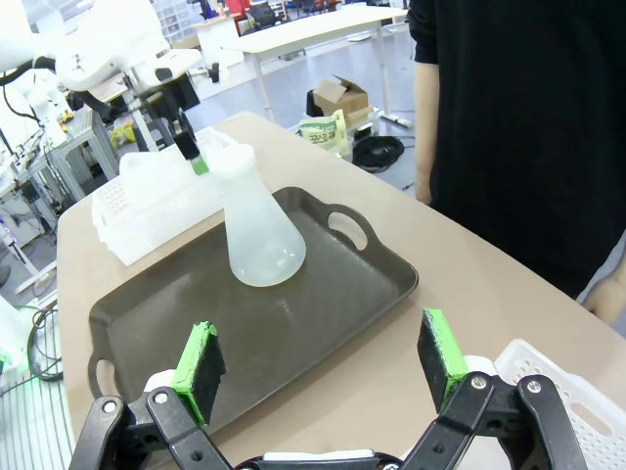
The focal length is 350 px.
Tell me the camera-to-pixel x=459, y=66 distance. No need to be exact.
0.42 metres

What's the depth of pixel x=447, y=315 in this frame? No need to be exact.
0.38 metres

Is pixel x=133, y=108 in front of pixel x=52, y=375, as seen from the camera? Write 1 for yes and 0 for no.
0

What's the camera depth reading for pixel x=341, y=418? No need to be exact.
0.32 metres

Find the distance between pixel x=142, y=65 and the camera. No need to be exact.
0.44 metres

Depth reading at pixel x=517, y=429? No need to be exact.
0.08 metres

